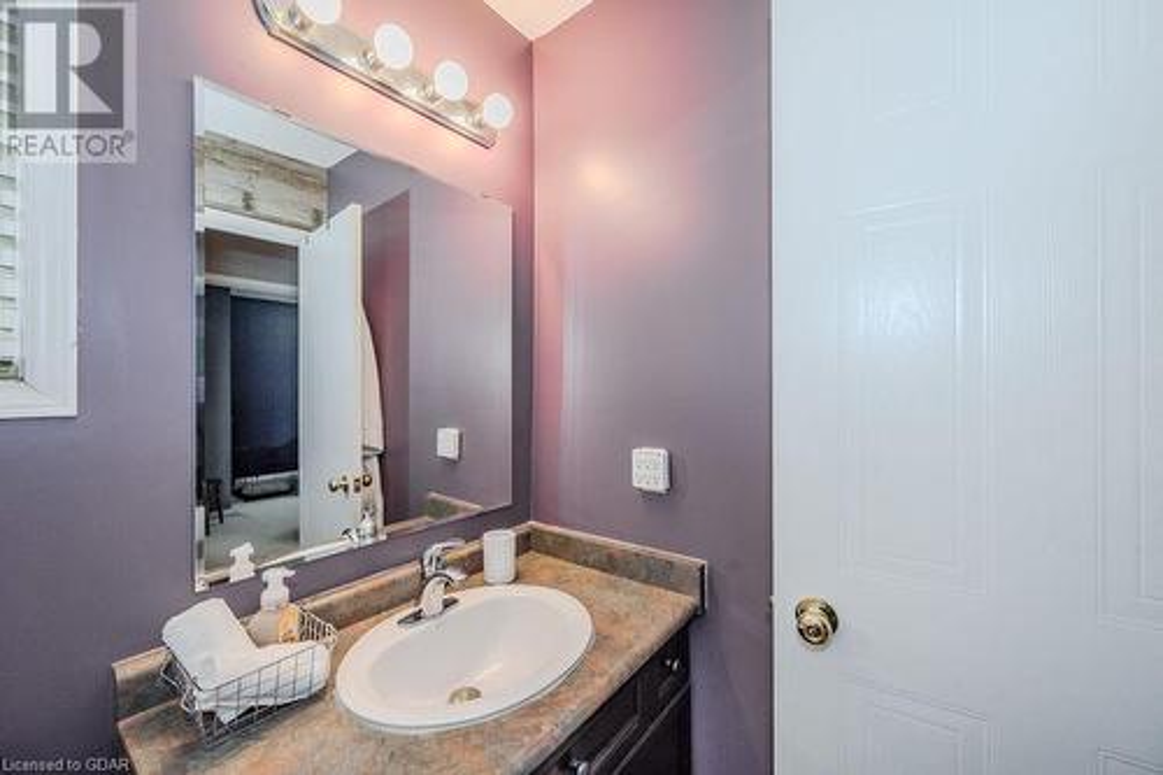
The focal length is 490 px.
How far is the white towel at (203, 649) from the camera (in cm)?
71.1
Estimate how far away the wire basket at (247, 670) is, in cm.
70.2
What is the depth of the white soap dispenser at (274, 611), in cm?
84.2
